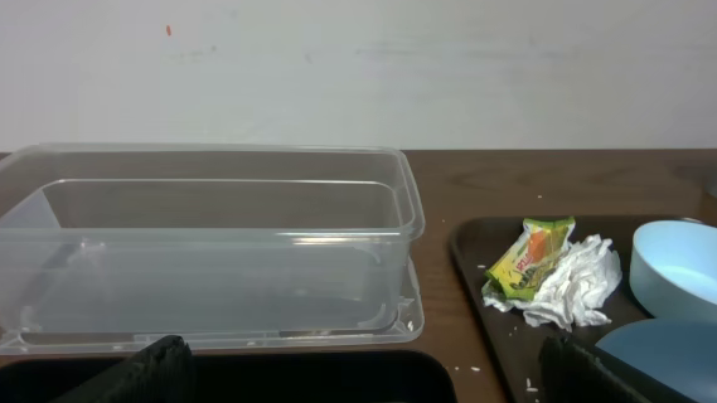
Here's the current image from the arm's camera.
depth at the saucer at 702,267 = 36.0 cm
depth at the tissue at 576,286 = 32.1 cm
depth at the wrapper at 532,253 = 35.8 cm
depth at the spot at pixel 38,197 = 34.2 cm
depth at the spot at pixel 237,195 = 38.5 cm
depth at the spot at pixel 96,292 = 27.8 cm
the spot at pixel 23,47 depth value = 52.1 cm
